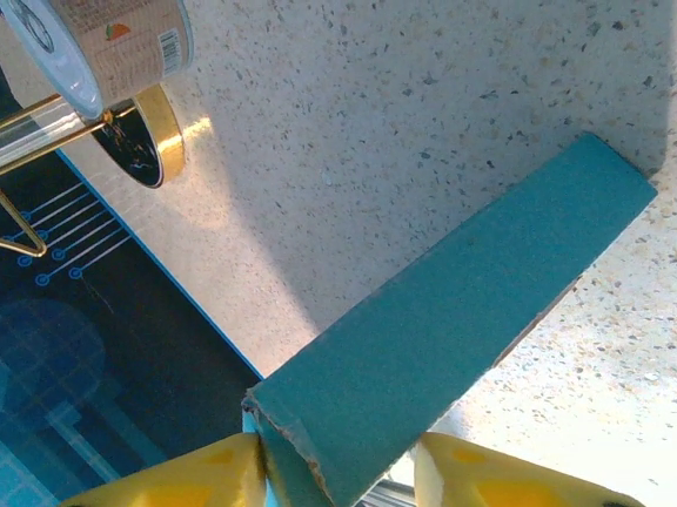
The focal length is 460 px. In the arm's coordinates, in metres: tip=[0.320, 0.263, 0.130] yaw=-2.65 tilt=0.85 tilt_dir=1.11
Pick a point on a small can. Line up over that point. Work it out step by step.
Small can: pixel (102, 49)
Where the gripper would land: (342, 457)
Offset right in the picture ~ -0.215 m
Offset up in the picture ~ -0.007 m (measured in the arm's xy plane; from this camera angle, the point appears above the landing spot)
Picture right, in the arm's axes = (cos(yaw), sin(yaw)) = (cos(-2.65), sin(-2.65)) = (-0.882, -0.472)
Picture up, in the arm's axes = (-sin(yaw), cos(yaw)) = (0.472, -0.882)
Move = offset right * picture right + offset up * picture up = -0.215 * (-0.882, -0.472) + (-0.007) * (0.472, -0.882) = (0.186, 0.108) m
New position = tip + move = (0.320, 0.263) + (0.186, 0.108) = (0.506, 0.371) m
Distance to move = sqrt(0.186**2 + 0.108**2) = 0.215 m
Lined up before the move (within 0.02 m)? 0.215 >= 0.02, so no
